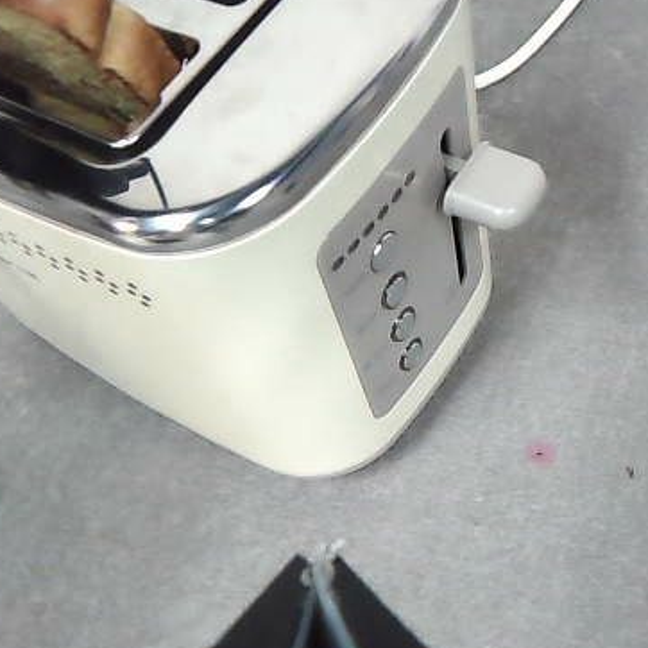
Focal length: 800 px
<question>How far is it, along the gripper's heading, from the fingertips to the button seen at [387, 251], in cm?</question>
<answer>15.2 cm more.</answer>
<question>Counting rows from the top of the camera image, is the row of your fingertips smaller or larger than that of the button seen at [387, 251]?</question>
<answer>The row number is larger for the fingertips.</answer>
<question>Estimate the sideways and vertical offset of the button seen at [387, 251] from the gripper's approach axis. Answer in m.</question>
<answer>Shift 0.019 m right and 0.026 m up.</answer>
